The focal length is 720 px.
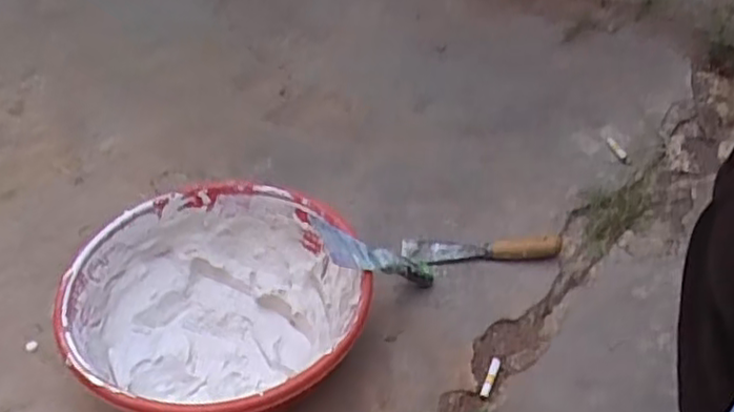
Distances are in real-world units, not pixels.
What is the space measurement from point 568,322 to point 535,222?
161 millimetres

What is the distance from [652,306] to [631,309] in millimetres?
25

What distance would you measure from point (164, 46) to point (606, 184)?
68.5cm

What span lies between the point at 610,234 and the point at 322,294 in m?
0.340

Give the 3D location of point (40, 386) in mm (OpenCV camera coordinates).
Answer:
(-297, 165, 668)

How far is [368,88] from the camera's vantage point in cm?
104.2

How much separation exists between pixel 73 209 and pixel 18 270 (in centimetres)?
10.2

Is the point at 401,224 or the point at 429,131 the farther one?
the point at 429,131

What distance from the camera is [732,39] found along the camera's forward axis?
1.113m

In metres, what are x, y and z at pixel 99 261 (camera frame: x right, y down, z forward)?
(-0.246, 0.051, 0.678)

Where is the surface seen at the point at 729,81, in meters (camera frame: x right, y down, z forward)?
(0.547, -0.188, 1.074)

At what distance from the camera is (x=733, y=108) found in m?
1.026

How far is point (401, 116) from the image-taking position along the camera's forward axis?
3.090 feet

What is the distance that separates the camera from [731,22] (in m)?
1.128

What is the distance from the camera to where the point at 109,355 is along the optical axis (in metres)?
0.656

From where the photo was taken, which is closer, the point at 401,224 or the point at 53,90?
the point at 401,224

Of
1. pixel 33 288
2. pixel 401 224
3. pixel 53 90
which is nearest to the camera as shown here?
pixel 33 288

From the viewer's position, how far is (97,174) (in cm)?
91.0

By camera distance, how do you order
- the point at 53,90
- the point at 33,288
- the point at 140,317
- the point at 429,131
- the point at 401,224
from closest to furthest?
1. the point at 140,317
2. the point at 33,288
3. the point at 401,224
4. the point at 429,131
5. the point at 53,90

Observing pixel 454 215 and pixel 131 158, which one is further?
pixel 131 158

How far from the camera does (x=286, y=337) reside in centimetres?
70.1

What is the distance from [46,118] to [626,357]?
2.572ft

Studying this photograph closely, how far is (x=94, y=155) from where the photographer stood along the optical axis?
93.4 cm
